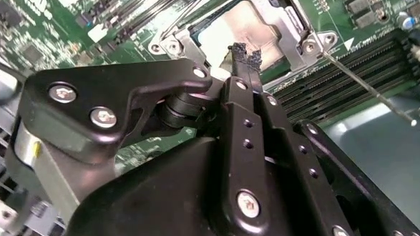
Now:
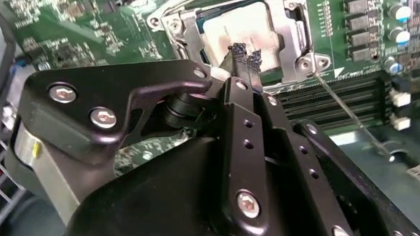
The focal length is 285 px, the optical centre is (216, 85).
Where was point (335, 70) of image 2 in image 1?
[345, 43]
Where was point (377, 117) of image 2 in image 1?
[408, 78]
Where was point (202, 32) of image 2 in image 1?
[199, 45]
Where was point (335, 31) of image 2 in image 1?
[331, 4]
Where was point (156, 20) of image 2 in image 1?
[156, 46]
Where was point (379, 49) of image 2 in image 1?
[386, 8]
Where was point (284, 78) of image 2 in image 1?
[292, 66]
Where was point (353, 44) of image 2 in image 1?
[353, 12]
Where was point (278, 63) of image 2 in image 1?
[282, 53]
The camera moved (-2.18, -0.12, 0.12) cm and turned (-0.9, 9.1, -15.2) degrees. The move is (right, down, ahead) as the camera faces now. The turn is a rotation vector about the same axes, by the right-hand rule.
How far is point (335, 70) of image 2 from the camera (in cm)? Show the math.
Same point in image 1: (345, 43)
Lens distortion: small
Without the rotation = (345, 43) rotated by (0.9, -9.1, 15.2) degrees = (301, 69)
Disparity in x = 301 - 335 = -34 px
Pixels from centre = 301 - 216 = 85 px
Depth = (focal length × move right - pixels from centre × move ahead) / disparity = (285 × (-2.18) - 85 × 0.12) / (-34) = (-621.3 - 10.2) / (-34) = -631.5 / (-34) = 18.6 cm
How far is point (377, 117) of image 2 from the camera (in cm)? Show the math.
Same point in image 1: (408, 78)
Lens distortion: small
Without the rotation = (408, 78) rotated by (0.9, -9.1, 15.2) degrees = (345, 115)
Disparity in x = 345 - 377 = -32 px
Pixels from centre = 345 - 216 = 129 px
Depth = (focal length × move right - pixels from centre × move ahead) / disparity = (285 × (-2.18) - 129 × 0.12) / (-32) = (-621.3 - 15.48) / (-32) = -636.78 / (-32) = 19.9 cm
